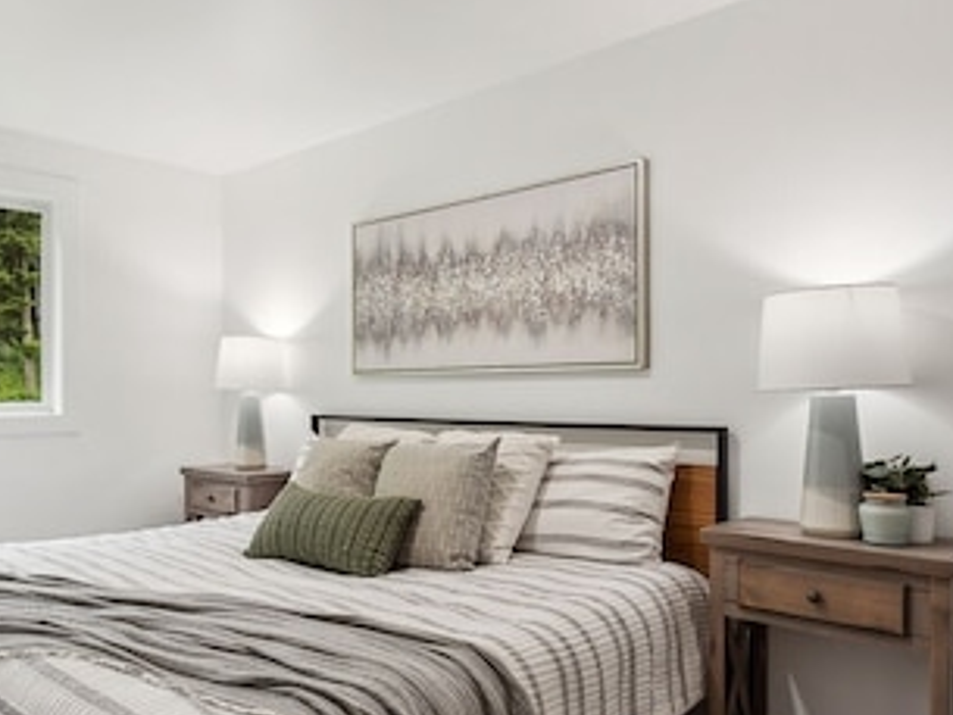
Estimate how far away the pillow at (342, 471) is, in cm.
305.9
